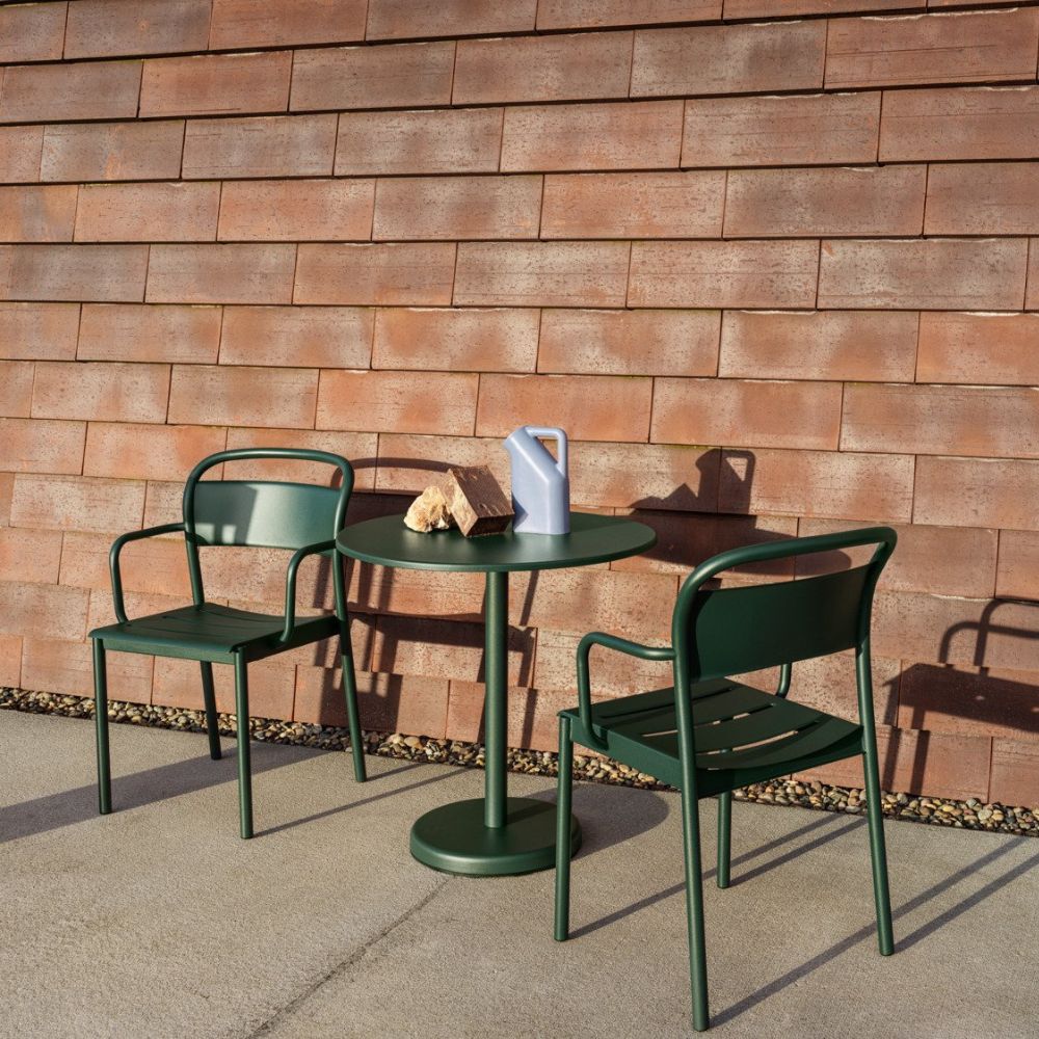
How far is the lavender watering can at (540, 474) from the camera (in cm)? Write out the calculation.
Edges: (535, 426), (539, 535)
Physical span ≈ 23.7 cm
Span in pixels = √((539 - 535)² + (535 - 426)²) = 109 px
Focal length ≈ 1240 px
Depth = focal length × physical span / span in pixels = 1240 × 23.7 / 109 = 269.6 cm
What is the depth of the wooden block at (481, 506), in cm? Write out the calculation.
Edges: (480, 466), (480, 536)
Physical span ≈ 15.1 cm
Span in pixels = 536 - 466 = 70 px
Depth = focal length × physical span / span in pixels = 1240 × 15.1 / 70 = 267.5 cm
